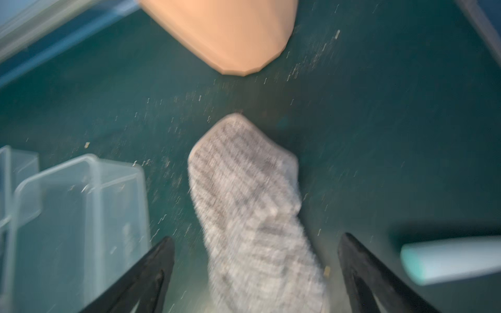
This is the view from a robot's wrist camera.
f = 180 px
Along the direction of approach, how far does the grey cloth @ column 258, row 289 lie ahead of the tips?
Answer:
3.5 centimeters.
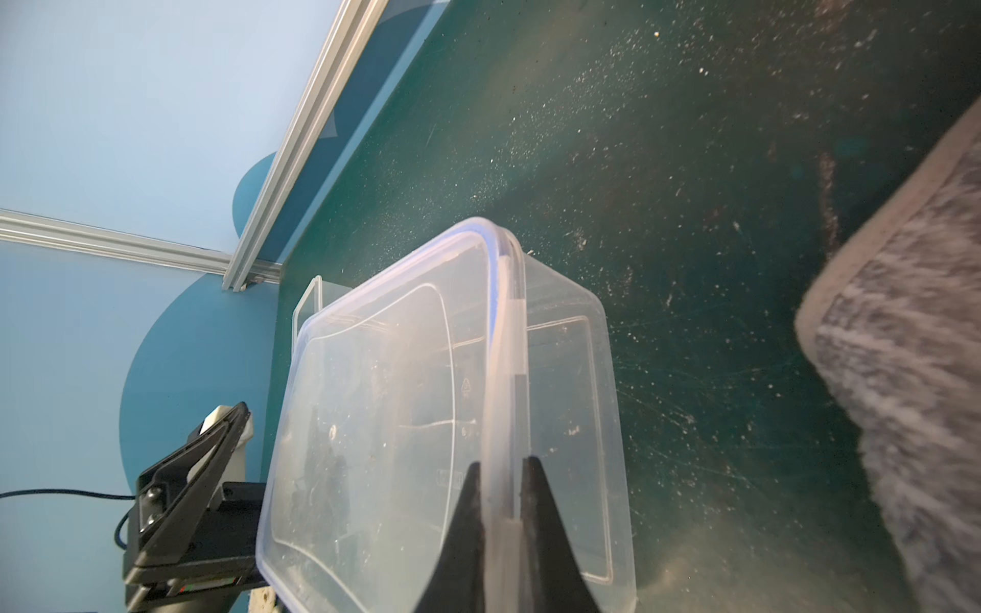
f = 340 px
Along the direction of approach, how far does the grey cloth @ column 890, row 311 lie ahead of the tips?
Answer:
2.0 centimeters.
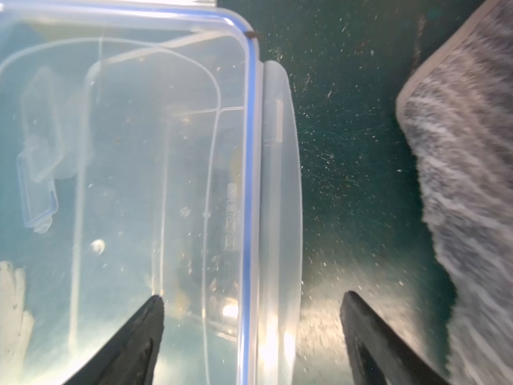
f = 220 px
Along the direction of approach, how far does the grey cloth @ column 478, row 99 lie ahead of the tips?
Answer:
6.3 centimeters.
